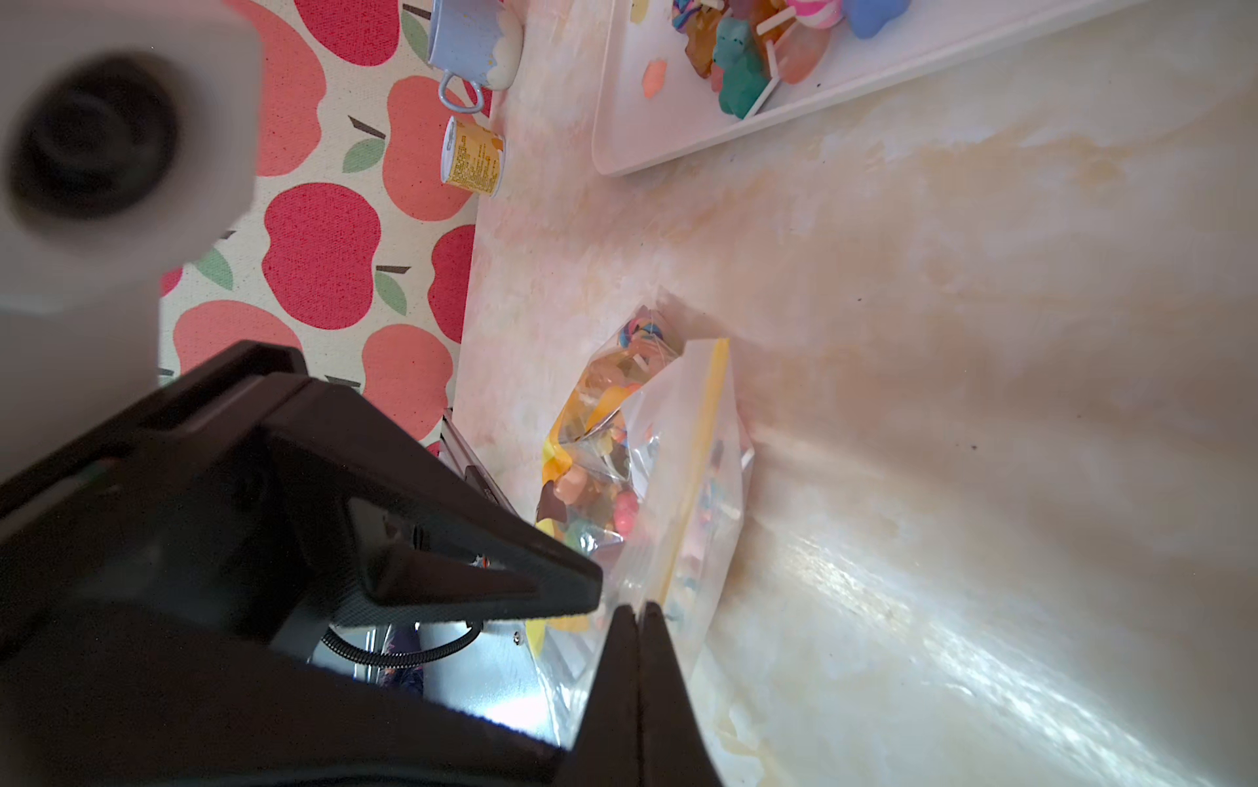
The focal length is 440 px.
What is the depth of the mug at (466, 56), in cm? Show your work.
Real size ≈ 10.2 cm
Endpoints: (429, 56), (519, 56)
Size in pixels = 519 − 429 = 90 px
Distance = focal length × real size / size in pixels = 440 × 10.2 / 90 = 49.9 cm
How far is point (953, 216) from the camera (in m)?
0.14
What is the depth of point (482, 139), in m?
0.54
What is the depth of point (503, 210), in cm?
54.2
